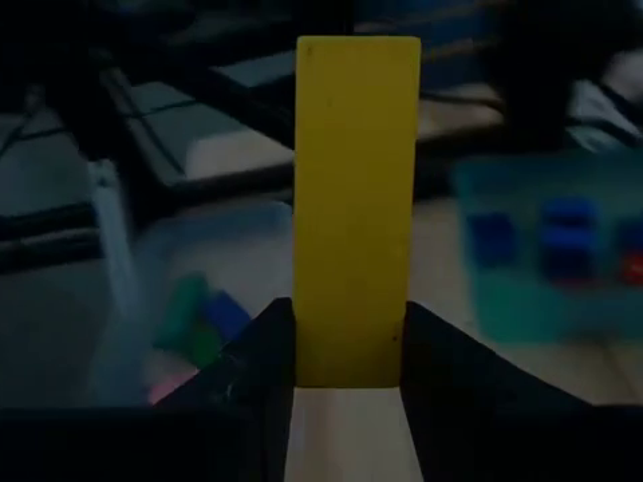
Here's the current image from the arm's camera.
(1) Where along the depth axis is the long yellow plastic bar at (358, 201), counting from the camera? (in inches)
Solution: Around 3.7 inches.
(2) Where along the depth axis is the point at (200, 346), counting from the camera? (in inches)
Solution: Around 12.0 inches.
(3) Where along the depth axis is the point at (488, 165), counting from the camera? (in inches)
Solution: Around 13.2 inches.
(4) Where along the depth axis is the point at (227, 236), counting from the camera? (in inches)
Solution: Around 13.8 inches.
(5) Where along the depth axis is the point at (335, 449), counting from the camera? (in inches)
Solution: Around 10.5 inches.
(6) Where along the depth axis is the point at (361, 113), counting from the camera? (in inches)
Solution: Around 3.6 inches.
